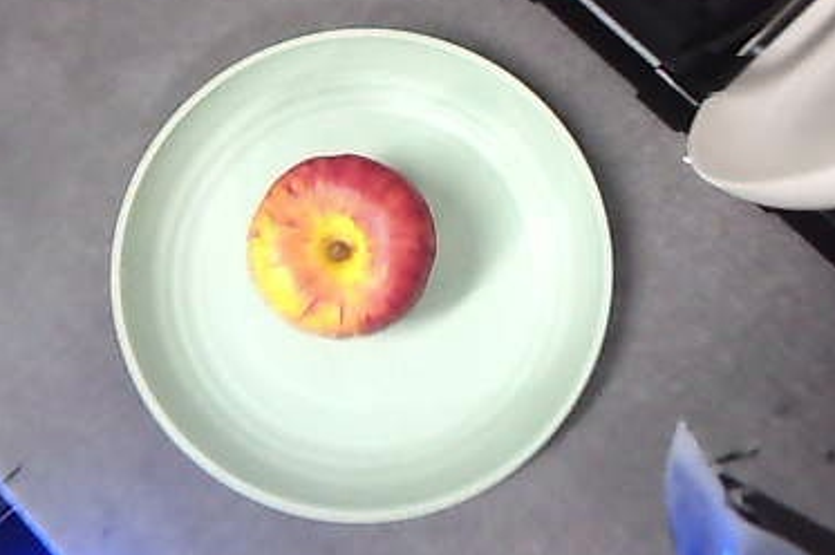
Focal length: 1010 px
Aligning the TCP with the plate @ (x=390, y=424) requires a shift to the right.
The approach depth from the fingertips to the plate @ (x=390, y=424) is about 24 centimeters.
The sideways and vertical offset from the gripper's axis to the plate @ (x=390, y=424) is 2 centimeters right and 13 centimeters down.
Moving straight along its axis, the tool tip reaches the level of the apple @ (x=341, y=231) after 23 centimeters.
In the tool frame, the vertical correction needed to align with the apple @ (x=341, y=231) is 4 centimeters down.
